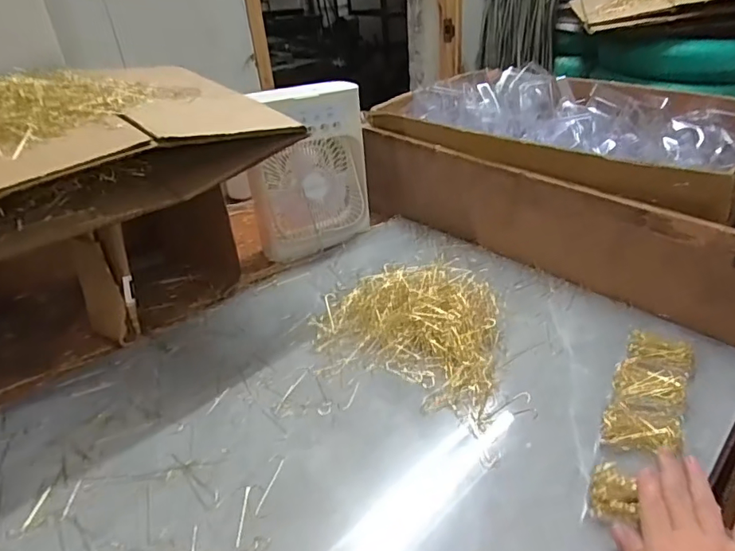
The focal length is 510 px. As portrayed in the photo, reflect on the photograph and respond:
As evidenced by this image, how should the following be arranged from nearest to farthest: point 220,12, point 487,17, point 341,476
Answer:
point 341,476 → point 220,12 → point 487,17

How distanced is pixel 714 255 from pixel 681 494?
30.4 centimetres

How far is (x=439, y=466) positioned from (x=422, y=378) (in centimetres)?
11.8

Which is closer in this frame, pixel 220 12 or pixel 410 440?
pixel 410 440

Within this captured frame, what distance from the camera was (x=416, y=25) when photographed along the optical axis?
1.68 metres

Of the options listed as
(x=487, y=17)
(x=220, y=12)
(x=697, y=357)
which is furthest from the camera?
(x=487, y=17)

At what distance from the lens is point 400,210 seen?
0.96 meters

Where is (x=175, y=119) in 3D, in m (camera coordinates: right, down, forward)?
(-0.207, -0.172, 0.591)

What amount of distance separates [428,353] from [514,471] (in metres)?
0.18

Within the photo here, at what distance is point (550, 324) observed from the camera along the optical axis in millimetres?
650

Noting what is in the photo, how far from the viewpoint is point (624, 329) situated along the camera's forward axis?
0.61m

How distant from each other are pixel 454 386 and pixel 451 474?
110mm

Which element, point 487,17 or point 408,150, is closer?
point 408,150

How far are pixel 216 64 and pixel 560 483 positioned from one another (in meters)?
1.00

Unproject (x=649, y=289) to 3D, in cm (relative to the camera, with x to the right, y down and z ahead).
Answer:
(37.5, 1.9, 64.1)

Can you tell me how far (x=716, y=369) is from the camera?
53.4cm

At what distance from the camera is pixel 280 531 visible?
0.44 metres

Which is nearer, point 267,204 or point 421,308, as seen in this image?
point 421,308

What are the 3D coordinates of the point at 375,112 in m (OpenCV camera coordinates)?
(0.018, -0.299, 0.942)

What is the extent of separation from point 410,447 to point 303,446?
105 mm

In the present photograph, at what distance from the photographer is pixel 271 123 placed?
62.6 cm

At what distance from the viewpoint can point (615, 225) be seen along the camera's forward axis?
0.64 m

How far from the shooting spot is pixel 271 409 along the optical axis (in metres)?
0.56
